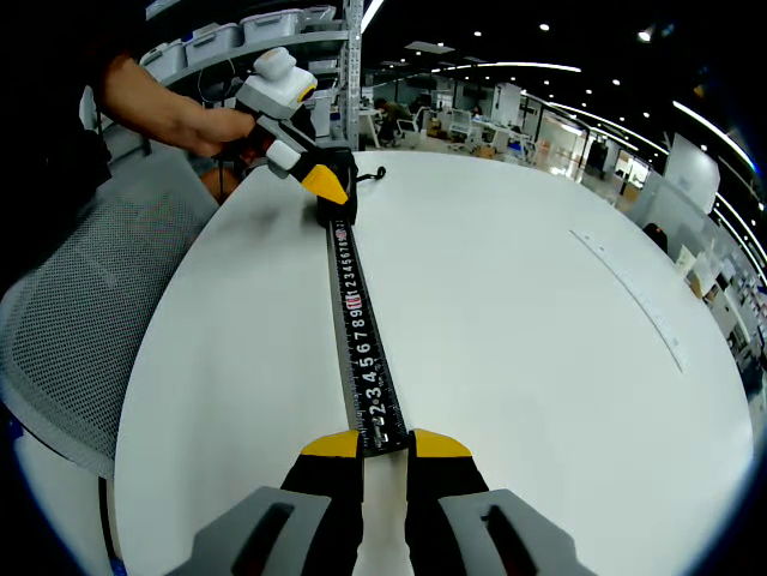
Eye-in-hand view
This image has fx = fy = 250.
How far into the scene is the tape measure seen at (x=368, y=387), counting from the camera? Answer: 13 centimetres
What's the grasp width for the tape measure seen at (x=368, y=387)? Answer: 3 centimetres
